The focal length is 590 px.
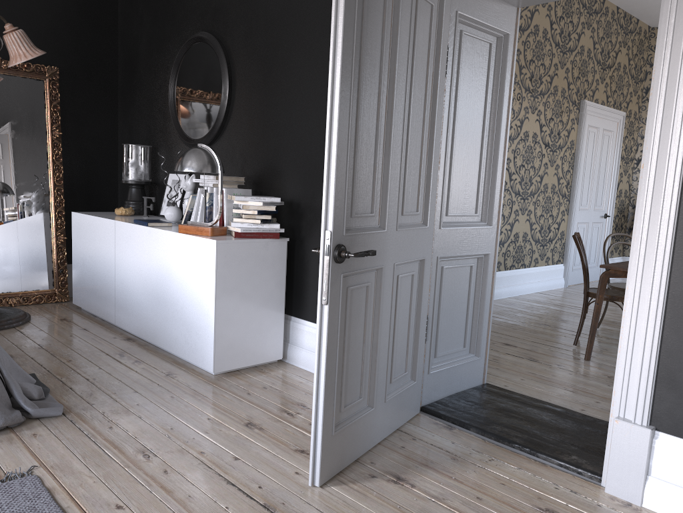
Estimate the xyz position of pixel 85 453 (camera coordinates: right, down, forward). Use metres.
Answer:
(-1.16, 0.84, 2.68)

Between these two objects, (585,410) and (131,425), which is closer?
(131,425)

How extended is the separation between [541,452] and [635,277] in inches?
39.0

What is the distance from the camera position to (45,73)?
5451 mm

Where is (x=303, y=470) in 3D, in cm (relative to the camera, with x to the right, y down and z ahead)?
(-17, 90, 263)

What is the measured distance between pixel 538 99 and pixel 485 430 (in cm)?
520

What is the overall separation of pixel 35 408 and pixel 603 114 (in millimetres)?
7986

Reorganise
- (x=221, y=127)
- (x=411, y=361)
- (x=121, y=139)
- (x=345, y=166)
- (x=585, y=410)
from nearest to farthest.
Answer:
(x=345, y=166)
(x=411, y=361)
(x=585, y=410)
(x=221, y=127)
(x=121, y=139)

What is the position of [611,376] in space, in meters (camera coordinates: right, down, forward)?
(1.95, 0.78, 4.26)

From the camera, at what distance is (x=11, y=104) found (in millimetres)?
5270

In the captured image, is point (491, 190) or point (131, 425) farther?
point (491, 190)

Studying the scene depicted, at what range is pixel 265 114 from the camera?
4.25 m

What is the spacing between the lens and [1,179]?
17.2ft

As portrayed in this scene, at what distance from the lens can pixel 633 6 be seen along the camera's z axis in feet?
26.9

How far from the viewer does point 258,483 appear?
2.50 meters

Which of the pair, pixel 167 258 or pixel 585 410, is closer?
pixel 585 410

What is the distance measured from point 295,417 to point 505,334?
273 centimetres

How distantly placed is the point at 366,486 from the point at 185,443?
0.91 metres

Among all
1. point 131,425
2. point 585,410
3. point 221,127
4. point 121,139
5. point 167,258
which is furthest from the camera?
point 121,139

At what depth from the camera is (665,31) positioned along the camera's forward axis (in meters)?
2.34

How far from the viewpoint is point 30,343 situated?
428cm

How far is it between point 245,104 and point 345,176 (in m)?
2.34

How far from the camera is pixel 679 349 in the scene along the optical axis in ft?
7.81
